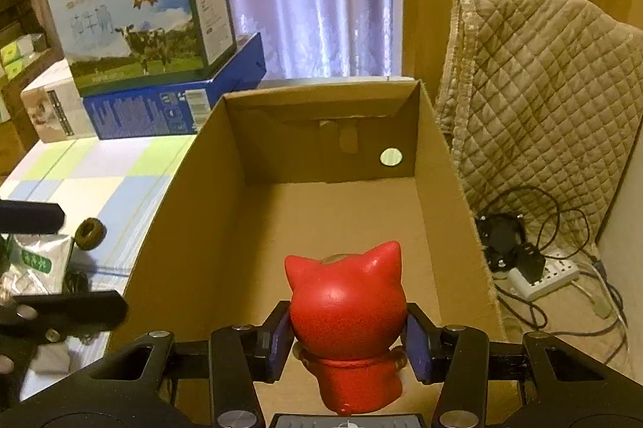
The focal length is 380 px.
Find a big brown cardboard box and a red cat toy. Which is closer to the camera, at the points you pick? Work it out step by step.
Big brown cardboard box: pixel (282, 173), depth ~ 44.6 cm
Red cat toy: pixel (349, 305), depth ~ 11.8 cm
Depths: 11.8 < 44.6
Closer to the camera: red cat toy
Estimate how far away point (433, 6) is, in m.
0.554
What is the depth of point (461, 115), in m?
0.622
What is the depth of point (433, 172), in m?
0.332
